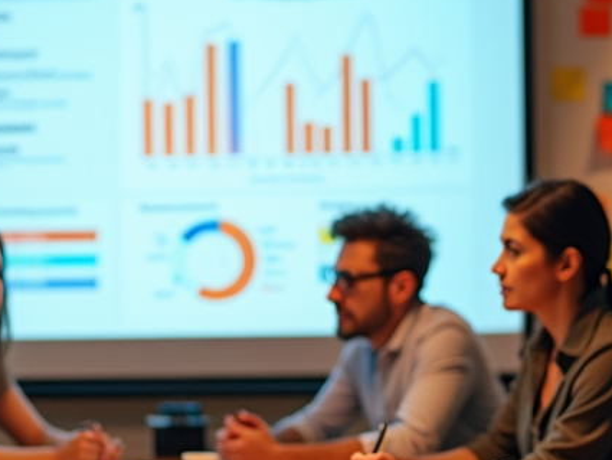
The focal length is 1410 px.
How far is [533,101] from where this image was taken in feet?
14.2

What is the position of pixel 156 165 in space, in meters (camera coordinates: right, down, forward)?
(-0.46, -0.20, 4.30)

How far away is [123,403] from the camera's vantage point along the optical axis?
14.2 ft

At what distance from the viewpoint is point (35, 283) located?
4.25 meters

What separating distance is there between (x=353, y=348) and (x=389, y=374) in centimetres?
28

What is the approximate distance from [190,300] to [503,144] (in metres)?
1.06

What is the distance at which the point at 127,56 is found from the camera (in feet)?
14.2

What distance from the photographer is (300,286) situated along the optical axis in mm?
4311

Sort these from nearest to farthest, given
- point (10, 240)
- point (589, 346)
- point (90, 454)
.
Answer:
point (589, 346)
point (90, 454)
point (10, 240)

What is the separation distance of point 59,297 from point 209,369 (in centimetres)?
51

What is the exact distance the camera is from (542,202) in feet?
9.61

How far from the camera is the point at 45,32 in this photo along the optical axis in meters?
4.29

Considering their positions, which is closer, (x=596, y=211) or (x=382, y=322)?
(x=596, y=211)

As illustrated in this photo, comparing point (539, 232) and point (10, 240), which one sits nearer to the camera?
point (539, 232)

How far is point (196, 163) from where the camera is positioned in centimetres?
431

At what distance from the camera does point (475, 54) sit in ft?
14.3

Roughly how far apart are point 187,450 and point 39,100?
1276 mm

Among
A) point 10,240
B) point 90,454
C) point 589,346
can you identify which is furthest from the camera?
point 10,240

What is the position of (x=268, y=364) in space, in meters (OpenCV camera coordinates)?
(-0.11, 0.41, 4.31)

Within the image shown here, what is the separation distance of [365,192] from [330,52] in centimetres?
44

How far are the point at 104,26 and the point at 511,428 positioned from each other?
77.2 inches

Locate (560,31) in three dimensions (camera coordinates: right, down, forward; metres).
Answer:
(0.77, -0.61, 4.40)

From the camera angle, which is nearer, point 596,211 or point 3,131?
point 596,211
